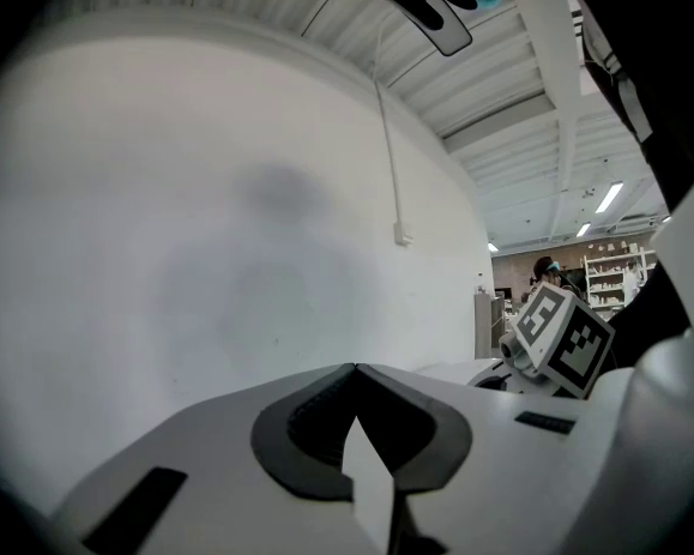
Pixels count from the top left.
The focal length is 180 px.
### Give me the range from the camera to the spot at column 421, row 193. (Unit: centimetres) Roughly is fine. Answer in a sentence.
The camera sees the spot at column 421, row 193 at a depth of 91 centimetres.

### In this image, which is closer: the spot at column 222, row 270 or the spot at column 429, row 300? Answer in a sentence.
Of the spot at column 222, row 270 and the spot at column 429, row 300, the lower depth value goes to the spot at column 222, row 270.

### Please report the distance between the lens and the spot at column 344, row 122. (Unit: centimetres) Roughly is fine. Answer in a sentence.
Seen from the camera, the spot at column 344, row 122 lies at a depth of 62 centimetres.

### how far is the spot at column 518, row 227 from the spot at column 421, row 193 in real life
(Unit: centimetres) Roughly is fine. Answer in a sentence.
The spot at column 421, row 193 and the spot at column 518, row 227 are 443 centimetres apart.

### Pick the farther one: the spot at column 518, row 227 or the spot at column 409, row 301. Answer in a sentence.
In this photo, of the spot at column 518, row 227 and the spot at column 409, row 301, the more distant one is the spot at column 518, row 227.

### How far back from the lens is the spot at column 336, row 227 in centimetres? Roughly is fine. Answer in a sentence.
Looking through the camera, the spot at column 336, row 227 is about 55 centimetres away.

